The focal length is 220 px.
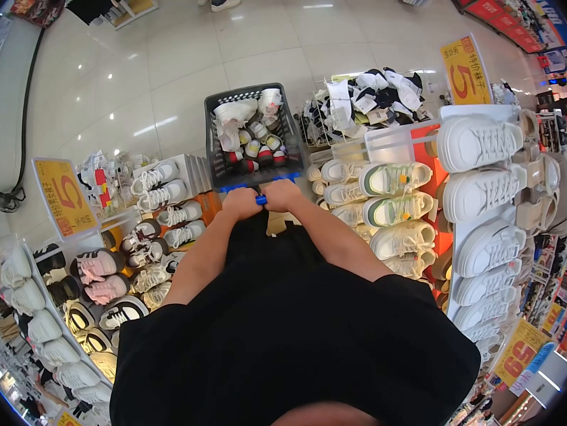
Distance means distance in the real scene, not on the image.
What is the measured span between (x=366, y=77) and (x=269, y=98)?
17.60 inches

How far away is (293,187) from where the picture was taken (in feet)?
2.01

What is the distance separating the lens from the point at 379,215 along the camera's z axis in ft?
1.94

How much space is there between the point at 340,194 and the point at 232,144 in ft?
1.89

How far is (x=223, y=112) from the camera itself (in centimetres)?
91.5

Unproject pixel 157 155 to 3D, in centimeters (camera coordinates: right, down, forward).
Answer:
(-85.4, -37.9, 128.1)

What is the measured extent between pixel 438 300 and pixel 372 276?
0.62 m

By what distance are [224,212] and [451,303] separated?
61.5cm

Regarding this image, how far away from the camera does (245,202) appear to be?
2.023 ft

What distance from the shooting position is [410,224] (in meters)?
0.62

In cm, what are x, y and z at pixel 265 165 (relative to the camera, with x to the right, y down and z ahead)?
(-9.6, -25.8, 117.0)

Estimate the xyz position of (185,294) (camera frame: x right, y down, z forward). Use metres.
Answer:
(-0.149, 0.126, 0.296)

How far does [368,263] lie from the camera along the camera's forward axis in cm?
34.0

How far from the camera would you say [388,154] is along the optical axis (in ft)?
2.06

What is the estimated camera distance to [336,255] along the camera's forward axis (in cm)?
40.1

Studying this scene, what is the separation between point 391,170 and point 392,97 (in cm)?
49.2

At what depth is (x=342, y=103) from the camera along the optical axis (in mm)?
711
